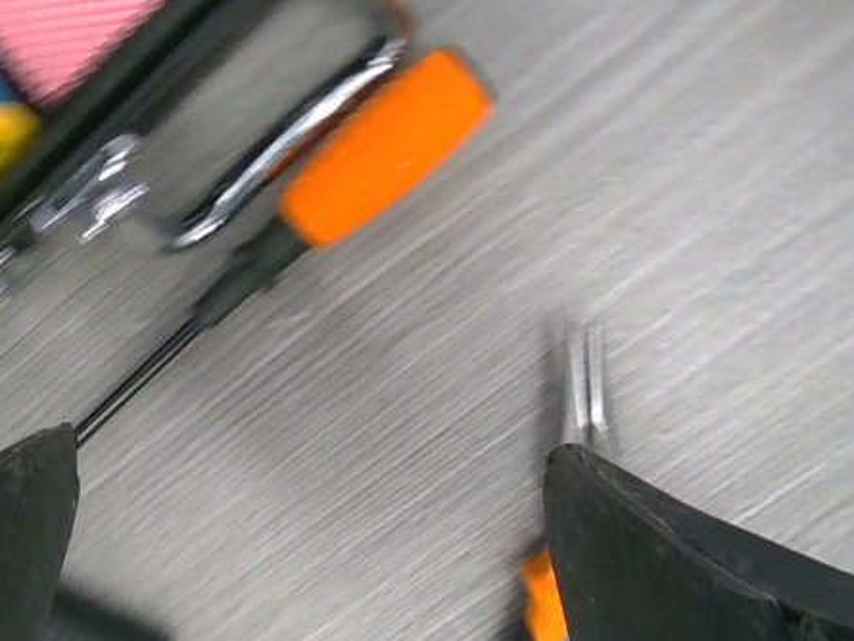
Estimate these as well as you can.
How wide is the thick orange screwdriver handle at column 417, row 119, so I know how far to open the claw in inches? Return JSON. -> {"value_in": 1.0}
